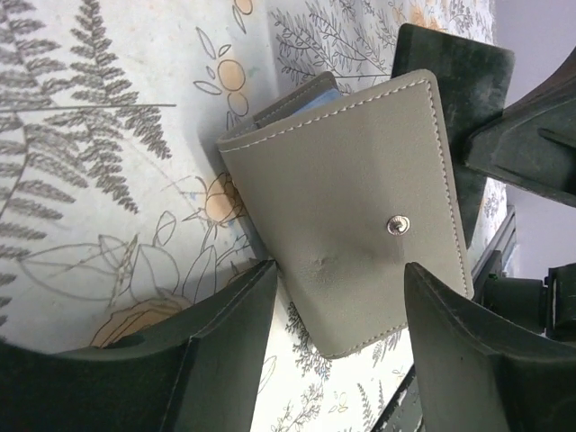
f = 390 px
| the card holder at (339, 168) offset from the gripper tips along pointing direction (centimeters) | 1.5 |
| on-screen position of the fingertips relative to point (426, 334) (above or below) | above |
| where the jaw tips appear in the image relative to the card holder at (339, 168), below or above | below |
